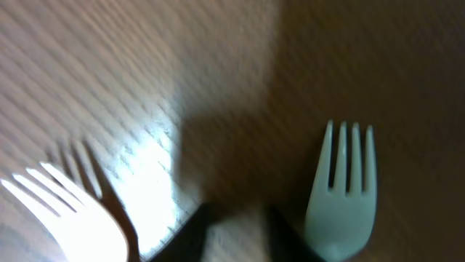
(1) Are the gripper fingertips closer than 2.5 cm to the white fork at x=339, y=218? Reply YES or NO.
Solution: NO
